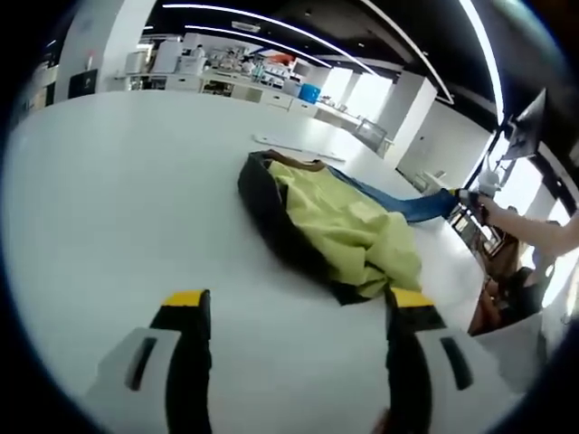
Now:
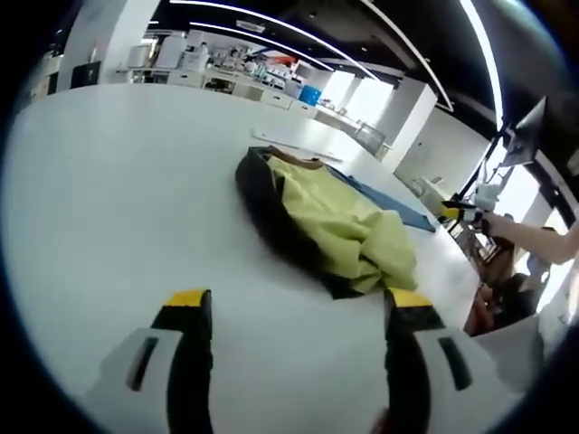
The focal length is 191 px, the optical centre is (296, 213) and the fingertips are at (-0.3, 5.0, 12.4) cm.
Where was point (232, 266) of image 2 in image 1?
[236, 274]
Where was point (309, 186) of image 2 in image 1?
[312, 190]
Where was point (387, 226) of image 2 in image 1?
[392, 230]
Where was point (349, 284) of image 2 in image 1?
[355, 290]
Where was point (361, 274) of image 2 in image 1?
[367, 280]
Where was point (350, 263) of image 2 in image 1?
[356, 270]
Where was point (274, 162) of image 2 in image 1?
[275, 167]
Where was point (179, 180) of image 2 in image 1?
[181, 189]
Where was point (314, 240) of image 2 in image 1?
[318, 248]
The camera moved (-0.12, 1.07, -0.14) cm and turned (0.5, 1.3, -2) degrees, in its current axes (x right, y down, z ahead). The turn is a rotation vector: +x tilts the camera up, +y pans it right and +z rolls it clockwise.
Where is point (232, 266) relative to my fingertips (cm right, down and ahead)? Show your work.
Same point in image 1: (236, 274)
Lens distortion: too large to triangulate
Depth by eye ~ 17.0 cm
Right of the camera ~ -6.1 cm
Down from the camera ~ 5.1 cm
Offset = (right, down, depth) - fingertips = (-6.1, 5.1, 17.0) - (-0.3, 5.0, 12.4) = (-5.8, 0.1, 4.6) cm
Between the fingers? no
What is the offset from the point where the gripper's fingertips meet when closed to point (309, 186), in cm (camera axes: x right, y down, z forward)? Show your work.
Same point in image 1: (312, 190)
Lens distortion: small
Without the rotation = (312, 190) rotated by (-0.5, -1.3, 2) degrees = (308, 192)
Shift in y = 192 - 186 = 6 px, too small to triangulate
Depth by eye ~ 33.6 cm
Right of the camera = (x - centre x) * depth / focal length = (309 - 296) * 33.6 / 191 = 2.3 cm
Down from the camera = (y - centre y) * depth / focal length = (186 - 213) * 33.6 / 191 = -4.7 cm
Offset = (right, down, depth) - fingertips = (2.3, -4.7, 33.6) - (-0.3, 5.0, 12.4) = (2.6, -9.7, 21.2) cm
Between the fingers? no
